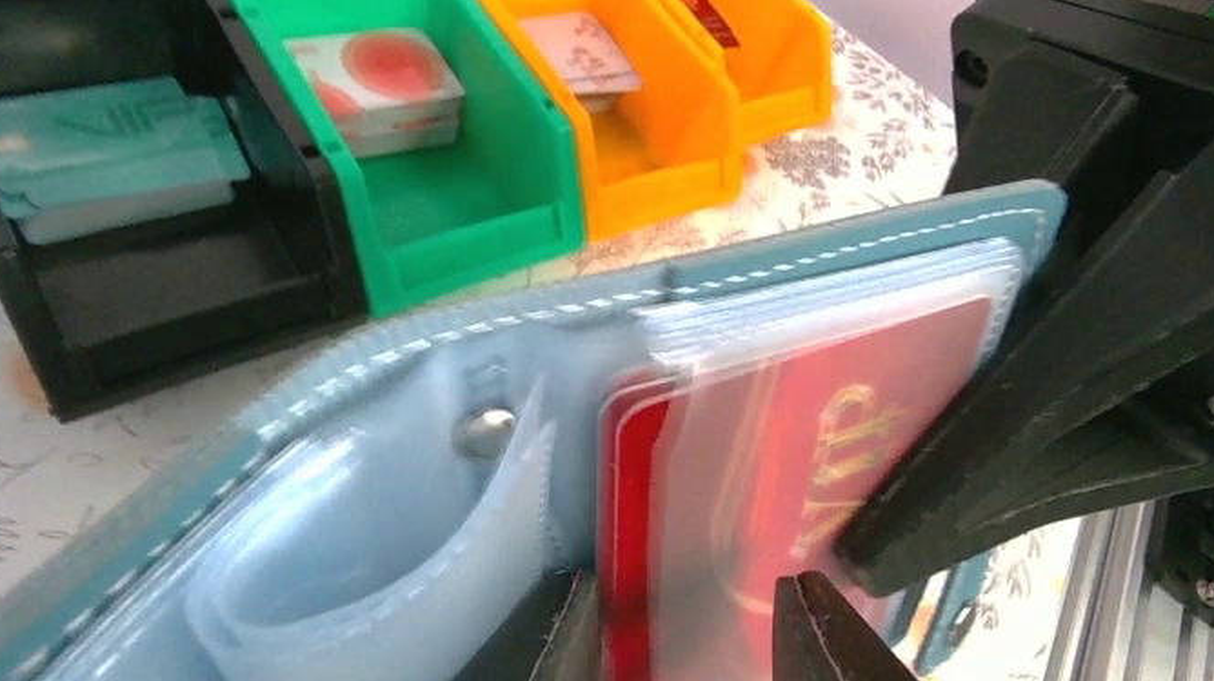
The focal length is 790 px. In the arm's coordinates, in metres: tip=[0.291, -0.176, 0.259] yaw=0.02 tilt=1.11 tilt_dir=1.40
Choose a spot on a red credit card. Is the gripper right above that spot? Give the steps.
Red credit card: pixel (755, 442)
Spot straight below the gripper: (683, 619)
Gap right in the image ≈ 0.001 m
Gap up in the image ≈ 0.014 m
Image right, in the arm's axes = (cos(yaw), sin(yaw)) = (cos(0.02), sin(0.02)) = (1.000, 0.020)
Image up, in the arm's axes = (-sin(yaw), cos(yaw)) = (-0.020, 1.000)
Move = gap right × image right + gap up × image up = 0.001 × (1.000, 0.020) + 0.014 × (-0.020, 1.000) = (0.001, 0.014) m
Goal = tip + move = (0.291, -0.176) + (0.001, 0.014) = (0.292, -0.162) m
Length of the move = √(0.001² + 0.014²) = 0.014 m
Lined up (within 0.02 m)? 0.014 < 0.02, so yes
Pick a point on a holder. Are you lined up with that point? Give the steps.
Holder: pixel (355, 382)
Spot straight below the gripper: (683, 619)
Gap right in the image ≈ -0.041 m
Gap up in the image ≈ 0.010 m
Image right, in the arm's axes = (cos(yaw), sin(yaw)) = (cos(0.02), sin(0.02)) = (1.000, 0.020)
Image up, in the arm's axes = (-sin(yaw), cos(yaw)) = (-0.020, 1.000)
Move = gap right × image right + gap up × image up = -0.041 × (1.000, 0.020) + 0.010 × (-0.020, 1.000) = (-0.041, 0.009) m
Goal = tip + move = (0.291, -0.176) + (-0.041, 0.009) = (0.250, -0.167) m
Length of the move = √((-0.041)² + 0.009²) = 0.042 m
Lined up (within 0.02 m)? 0.042 ≥ 0.02, so no
